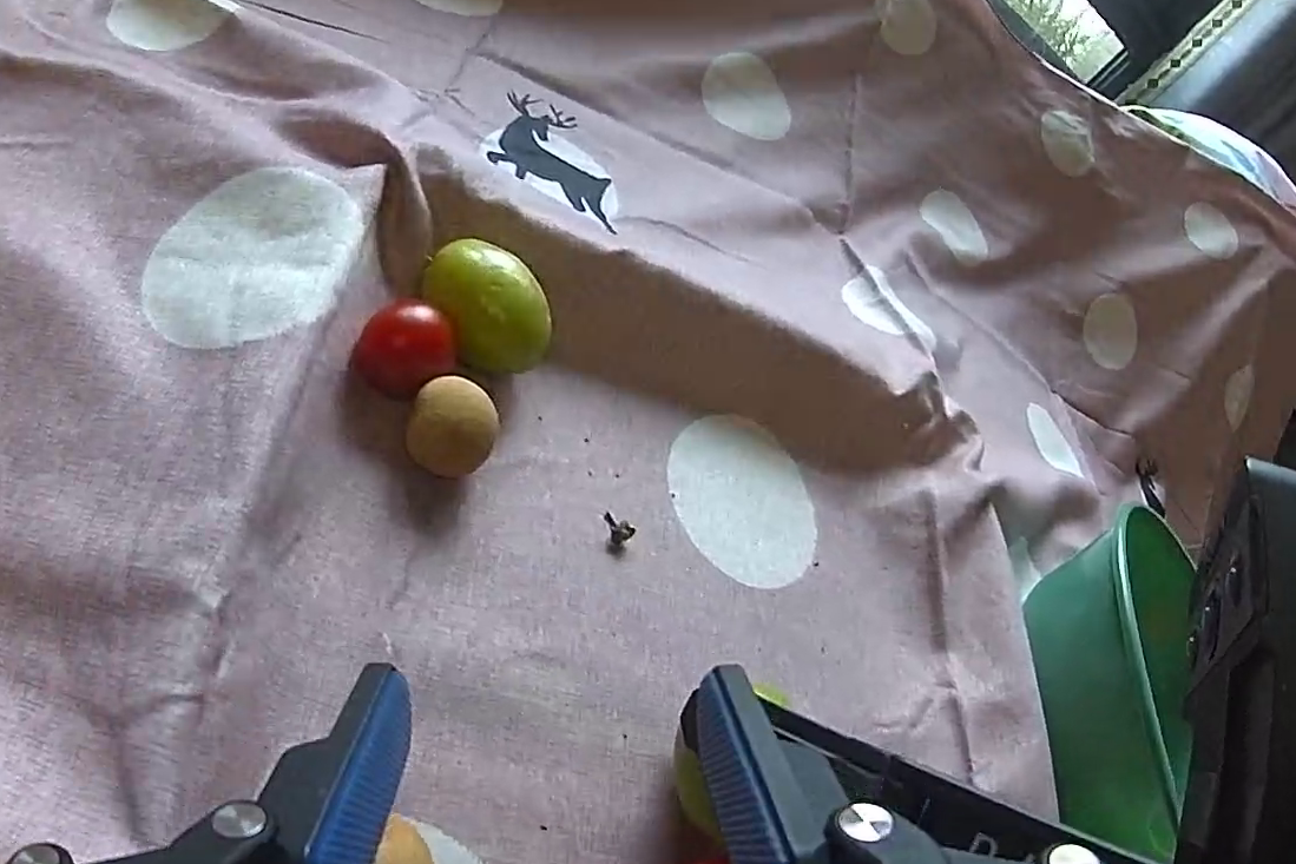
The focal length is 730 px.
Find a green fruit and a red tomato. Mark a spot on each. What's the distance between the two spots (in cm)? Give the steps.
Green fruit: at (488, 303), depth ≈ 20.7 cm
Red tomato: at (406, 348), depth ≈ 19.3 cm
Gap across the image ≈ 2.7 cm
Depth gap = 20.7 − 19.3 = 1.4 cm
Total distance = √(gap across the image² + depth gap²) = √(2.7² + 1.4²) = 3.0 cm
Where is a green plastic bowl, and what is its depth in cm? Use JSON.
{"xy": [1107, 674], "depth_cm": 20.2}
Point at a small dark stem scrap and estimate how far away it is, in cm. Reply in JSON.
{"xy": [624, 533], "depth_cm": 21.6}
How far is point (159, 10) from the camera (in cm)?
23.1
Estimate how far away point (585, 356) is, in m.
0.248
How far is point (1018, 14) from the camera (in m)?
0.940
